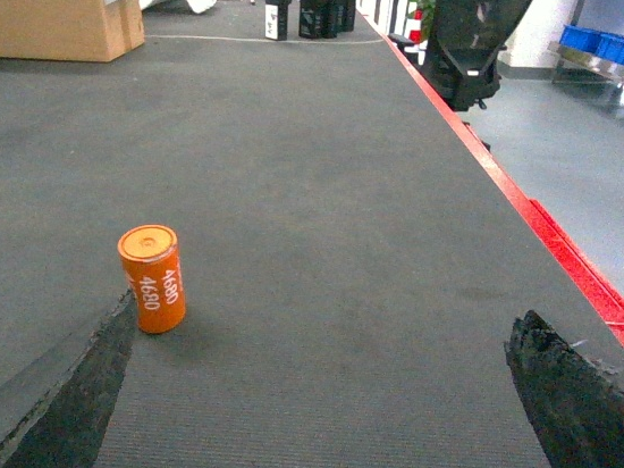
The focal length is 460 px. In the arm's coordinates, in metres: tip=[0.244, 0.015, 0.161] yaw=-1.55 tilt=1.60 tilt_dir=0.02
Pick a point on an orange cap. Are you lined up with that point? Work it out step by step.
Orange cap: pixel (151, 280)
Spot straight below the gripper: below the image
Gap right in the image ≈ -0.102 m
Gap up in the image ≈ 0.201 m
Image right, in the arm's axes = (cos(yaw), sin(yaw)) = (cos(-1.55), sin(-1.55)) = (0.021, -1.000)
Image up, in the arm's axes = (-sin(yaw), cos(yaw)) = (1.000, 0.021)
Move = gap right * image right + gap up * image up = -0.102 * (0.021, -1.000) + 0.201 * (1.000, 0.021) = (0.199, 0.106) m
New position = tip + move = (0.244, 0.015) + (0.199, 0.106) = (0.443, 0.121) m
Distance to move = sqrt(0.199^2 + 0.106^2) = 0.225 m
Lined up (within 0.02 m)? 0.225 >= 0.02, so no
